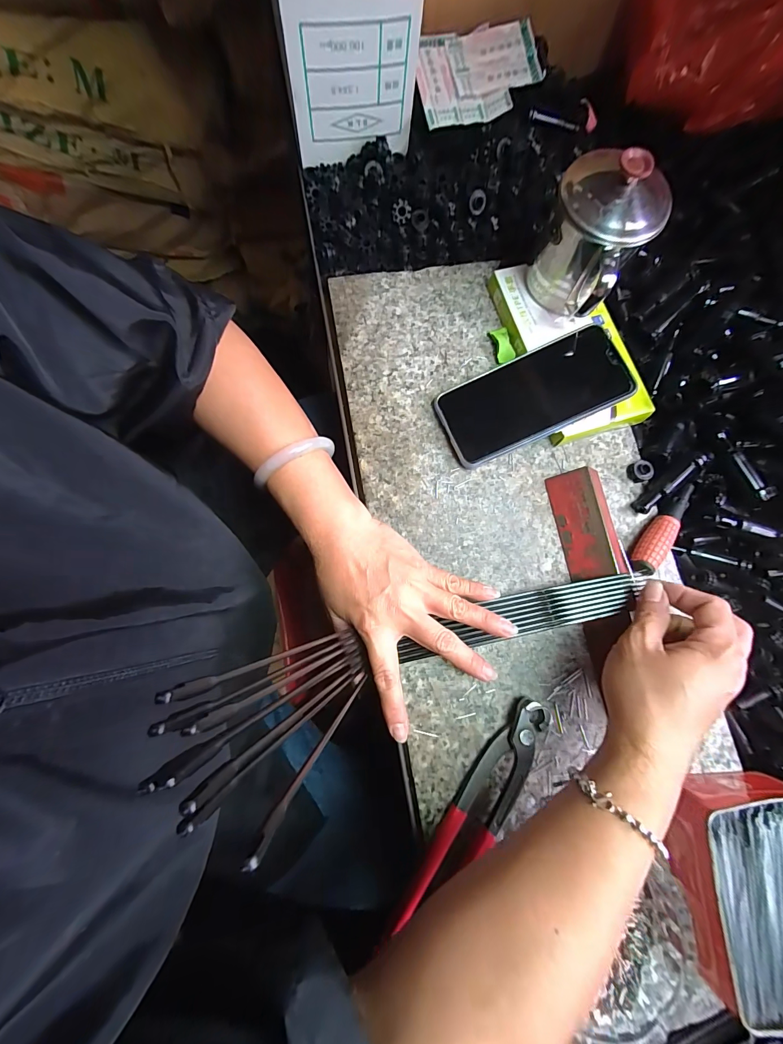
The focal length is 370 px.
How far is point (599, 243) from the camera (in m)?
0.258
